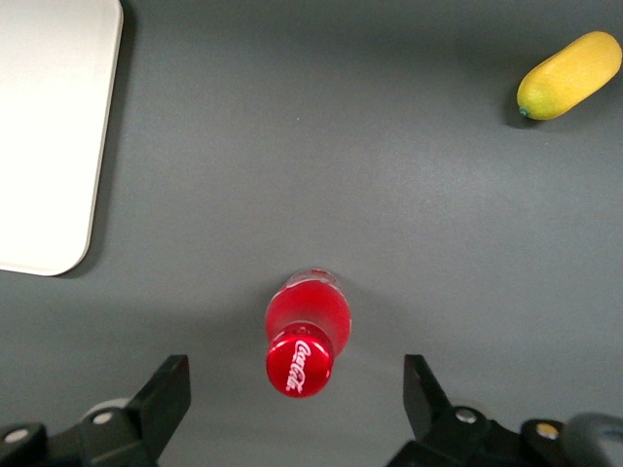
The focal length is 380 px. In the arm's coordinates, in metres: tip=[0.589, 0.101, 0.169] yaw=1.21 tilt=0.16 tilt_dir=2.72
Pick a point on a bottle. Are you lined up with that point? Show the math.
Bottle: at (303, 343)
Going straight down, the gripper lands at: (292, 362)
Offset right in the picture: about 0.004 m
Offset up in the picture: about 0.008 m
Picture right, in the arm's axes = (cos(yaw), sin(yaw)) = (cos(1.21), sin(1.21)) = (0.353, 0.936)
Picture up, in the arm's axes = (-sin(yaw), cos(yaw)) = (-0.936, 0.353)
Move = offset right * picture right + offset up * picture up = 0.004 * (0.353, 0.936) + 0.008 * (-0.936, 0.353) = (-0.006, 0.007) m
Goal = tip + move = (0.589, 0.101) + (-0.006, 0.007) = (0.583, 0.108) m
Length of the move = sqrt((-0.006)^2 + 0.007^2) = 0.009 m
Lined up (within 0.02 m)? 0.009 < 0.02, so yes
